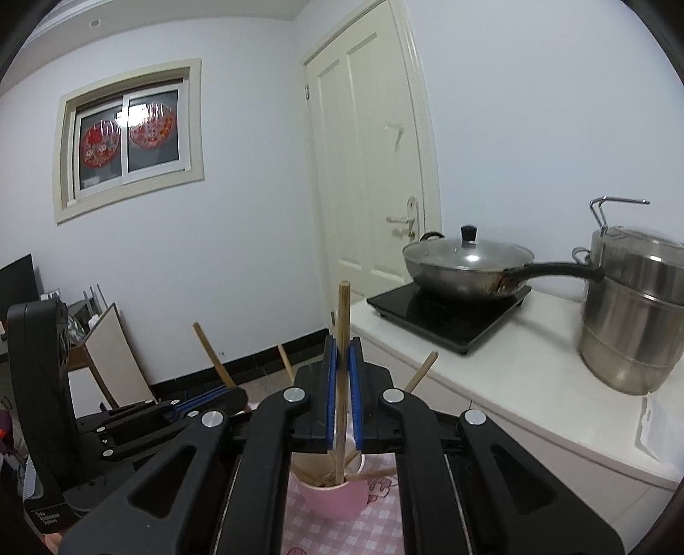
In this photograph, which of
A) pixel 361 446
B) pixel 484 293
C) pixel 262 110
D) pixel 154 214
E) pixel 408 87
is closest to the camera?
pixel 361 446

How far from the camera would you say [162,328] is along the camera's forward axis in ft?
4.378

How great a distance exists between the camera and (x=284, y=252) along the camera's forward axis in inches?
65.29

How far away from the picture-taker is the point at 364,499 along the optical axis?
0.229 meters

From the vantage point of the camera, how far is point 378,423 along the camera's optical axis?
71mm

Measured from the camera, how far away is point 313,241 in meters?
1.742

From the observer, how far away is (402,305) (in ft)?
1.860

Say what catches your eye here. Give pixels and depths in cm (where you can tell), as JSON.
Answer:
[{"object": "steel steamer pot", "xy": [629, 324]}, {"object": "white counter", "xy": [534, 384], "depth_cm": 31.1}, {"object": "lidded wok", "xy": [468, 268], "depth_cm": 44.1}, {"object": "window", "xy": [128, 136]}, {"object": "black induction hob", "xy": [449, 316], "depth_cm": 49.5}, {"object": "white door", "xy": [367, 170], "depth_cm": 115.0}]

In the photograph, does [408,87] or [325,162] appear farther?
[325,162]

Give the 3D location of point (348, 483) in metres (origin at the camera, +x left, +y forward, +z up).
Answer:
(-0.008, 0.196, -0.193)

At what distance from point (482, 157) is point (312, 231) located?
122.5 cm

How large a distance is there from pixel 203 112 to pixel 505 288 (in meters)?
1.697

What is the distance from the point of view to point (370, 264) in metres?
1.319

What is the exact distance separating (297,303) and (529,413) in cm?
162.2

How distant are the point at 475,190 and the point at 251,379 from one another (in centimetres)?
162.2

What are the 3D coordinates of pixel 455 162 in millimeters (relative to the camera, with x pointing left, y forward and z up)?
(-382, 761, 386)

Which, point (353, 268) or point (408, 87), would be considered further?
point (353, 268)

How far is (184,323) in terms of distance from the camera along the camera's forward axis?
1405mm
